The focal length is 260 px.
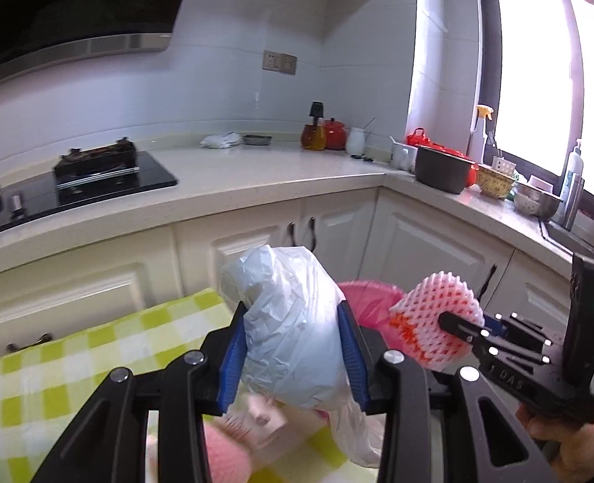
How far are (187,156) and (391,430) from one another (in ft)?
2.491

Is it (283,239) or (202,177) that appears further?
(283,239)

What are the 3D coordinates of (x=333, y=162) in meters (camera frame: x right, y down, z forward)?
(0.107, -0.234, 0.742)

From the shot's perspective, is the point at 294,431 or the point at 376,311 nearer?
the point at 294,431

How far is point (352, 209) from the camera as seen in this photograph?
0.735 m

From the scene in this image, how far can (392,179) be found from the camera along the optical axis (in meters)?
0.691

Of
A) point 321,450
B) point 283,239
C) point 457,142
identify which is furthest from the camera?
point 457,142

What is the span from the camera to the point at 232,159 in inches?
25.53

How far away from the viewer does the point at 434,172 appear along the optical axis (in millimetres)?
616

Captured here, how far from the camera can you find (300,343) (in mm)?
99

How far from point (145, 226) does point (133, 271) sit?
103 mm

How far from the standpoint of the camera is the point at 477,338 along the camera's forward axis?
15.5cm

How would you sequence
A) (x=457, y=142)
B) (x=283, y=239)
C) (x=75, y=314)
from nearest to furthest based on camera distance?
1. (x=75, y=314)
2. (x=283, y=239)
3. (x=457, y=142)

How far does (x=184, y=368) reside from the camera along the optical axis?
67 millimetres

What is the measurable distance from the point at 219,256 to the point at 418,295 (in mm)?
387

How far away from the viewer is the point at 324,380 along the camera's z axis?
0.098m

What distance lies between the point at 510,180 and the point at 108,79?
1355mm

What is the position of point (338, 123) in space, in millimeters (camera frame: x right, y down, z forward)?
(174, -491, 998)

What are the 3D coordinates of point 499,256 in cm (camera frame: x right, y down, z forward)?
(51.0, 3.5, 50.8)

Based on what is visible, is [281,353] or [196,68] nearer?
[281,353]

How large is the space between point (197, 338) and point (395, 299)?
1.125 feet

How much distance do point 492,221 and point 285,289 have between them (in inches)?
24.11

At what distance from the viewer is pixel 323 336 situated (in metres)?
0.102
